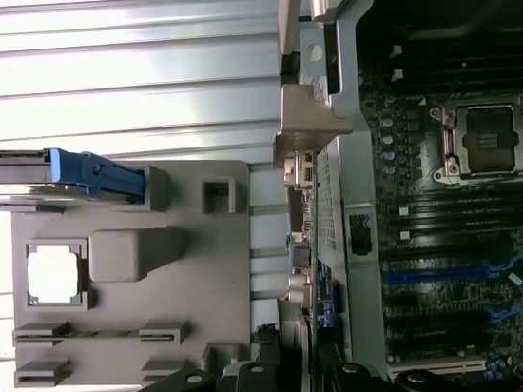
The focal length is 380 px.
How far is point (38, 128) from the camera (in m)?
0.347
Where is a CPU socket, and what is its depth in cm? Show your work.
Location: (489, 135)
Opposite edges: (483, 99), (490, 182)
Span in the image = sqrt((490 - 483)**2 + (182 - 99)**2) = 83 px
Actual span ~ 7.3 cm
Distance from the camera = focal length * actual span / span in the image = 380 * 7.3 / 83 = 33.4 cm
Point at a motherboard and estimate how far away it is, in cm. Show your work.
Location: (474, 123)
Opposite edges: (468, 40), (482, 381)
Span in the image = sqrt((482 - 468)**2 + (381 - 40)**2) = 341 px
Actual span ~ 30.3 cm
Distance from the camera = focal length * actual span / span in the image = 380 * 30.3 / 341 = 33.8 cm
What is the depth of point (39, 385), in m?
0.321
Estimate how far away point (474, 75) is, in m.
0.327
